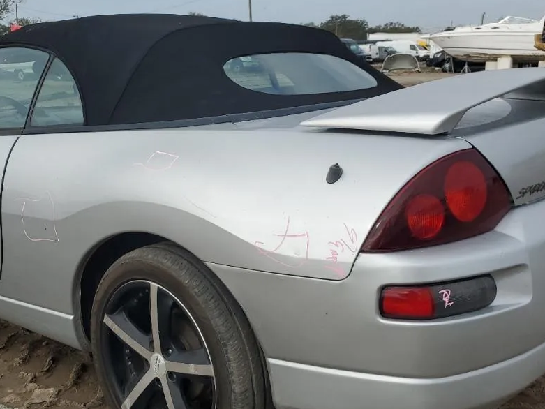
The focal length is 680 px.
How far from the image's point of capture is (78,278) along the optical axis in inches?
91.7

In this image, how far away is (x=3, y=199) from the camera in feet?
8.15

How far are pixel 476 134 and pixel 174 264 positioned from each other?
2.99 feet

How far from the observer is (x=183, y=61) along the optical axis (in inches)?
98.1

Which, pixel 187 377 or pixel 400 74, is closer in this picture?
pixel 187 377

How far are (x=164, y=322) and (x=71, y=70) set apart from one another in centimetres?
106

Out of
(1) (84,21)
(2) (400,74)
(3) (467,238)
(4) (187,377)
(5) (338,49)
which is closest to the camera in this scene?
(3) (467,238)

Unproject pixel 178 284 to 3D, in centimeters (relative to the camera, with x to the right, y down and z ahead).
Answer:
(-27, 23, 196)

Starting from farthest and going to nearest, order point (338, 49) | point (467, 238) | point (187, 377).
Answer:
point (338, 49), point (187, 377), point (467, 238)

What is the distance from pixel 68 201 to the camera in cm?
227

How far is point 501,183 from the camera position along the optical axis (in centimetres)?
184

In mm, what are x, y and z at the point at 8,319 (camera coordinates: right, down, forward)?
(-1079, 470, 2680)

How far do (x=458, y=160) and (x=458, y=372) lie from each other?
1.72 ft

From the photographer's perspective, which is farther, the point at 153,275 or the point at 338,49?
the point at 338,49

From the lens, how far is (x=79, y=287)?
235 cm

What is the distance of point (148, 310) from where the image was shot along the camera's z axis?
214 cm

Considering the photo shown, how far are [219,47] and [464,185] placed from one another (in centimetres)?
123

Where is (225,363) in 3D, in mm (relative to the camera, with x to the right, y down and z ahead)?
(-132, 449, 1904)

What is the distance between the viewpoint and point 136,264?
2.08 meters

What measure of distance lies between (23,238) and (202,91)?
0.85 meters

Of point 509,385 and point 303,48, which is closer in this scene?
point 509,385

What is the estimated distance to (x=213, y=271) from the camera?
6.28 feet

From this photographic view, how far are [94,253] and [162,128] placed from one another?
1.61ft
